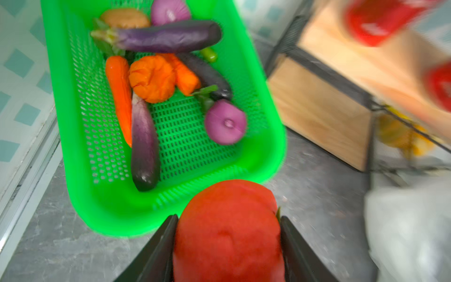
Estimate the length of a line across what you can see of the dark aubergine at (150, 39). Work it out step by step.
Actual size ≈ 18.3 cm
Edge pixels: (111, 44), (221, 32)
Apparent size = √((221 - 111)² + (44 - 32)²) = 111 px
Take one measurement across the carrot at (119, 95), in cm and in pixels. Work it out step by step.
Actual size ≈ 12.4 cm
Edge pixels: (116, 56), (123, 135)
Apparent size = √((123 - 116)² + (135 - 56)²) = 79 px
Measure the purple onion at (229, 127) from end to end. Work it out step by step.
Actual size ≈ 7.0 cm
Edge pixels: (207, 111), (242, 136)
Apparent size = √((242 - 207)² + (136 - 111)²) = 43 px
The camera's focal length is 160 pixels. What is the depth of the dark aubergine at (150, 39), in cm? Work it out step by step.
Depth = focal length × actual size / apparent size = 160 × 18.3 / 111 = 26.4 cm
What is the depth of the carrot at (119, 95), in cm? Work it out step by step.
Depth = focal length × actual size / apparent size = 160 × 12.4 / 79 = 25.1 cm
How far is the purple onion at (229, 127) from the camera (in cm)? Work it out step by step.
Depth = focal length × actual size / apparent size = 160 × 7.0 / 43 = 26.0 cm
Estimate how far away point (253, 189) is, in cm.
8.8
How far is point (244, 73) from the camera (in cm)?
27.1
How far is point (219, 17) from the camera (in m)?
0.30
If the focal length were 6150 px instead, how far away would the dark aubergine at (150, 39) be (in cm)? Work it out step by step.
Depth = focal length × actual size / apparent size = 6150 × 18.3 / 111 = 1013.9 cm
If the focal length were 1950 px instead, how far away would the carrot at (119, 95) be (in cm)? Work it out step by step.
Depth = focal length × actual size / apparent size = 1950 × 12.4 / 79 = 306.1 cm
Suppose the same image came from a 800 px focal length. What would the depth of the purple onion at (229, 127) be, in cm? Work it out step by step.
Depth = focal length × actual size / apparent size = 800 × 7.0 / 43 = 130.2 cm
